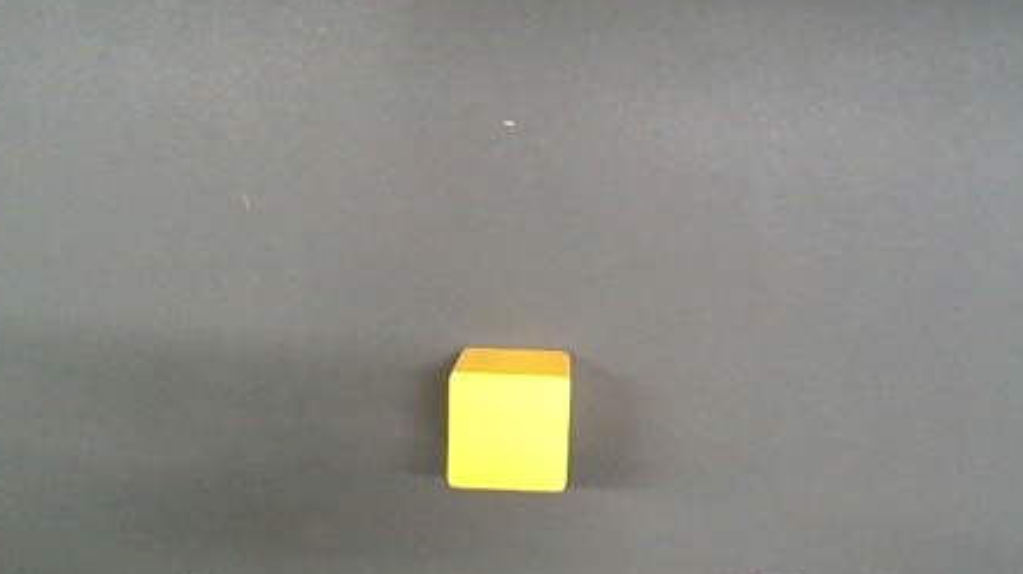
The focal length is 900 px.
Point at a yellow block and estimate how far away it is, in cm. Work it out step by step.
Position in the image: (508, 393)
Opposite edges: (451, 418), (569, 422)
Size in the image = sqrt((569 - 451)**2 + (422 - 418)**2) = 118 px
Physical size ~ 4.9 cm
Depth = focal length * physical size / size in the image = 900 * 4.9 / 118 = 37.4 cm
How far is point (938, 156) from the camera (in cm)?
39.9
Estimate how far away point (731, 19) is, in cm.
39.2
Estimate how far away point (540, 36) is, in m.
0.394
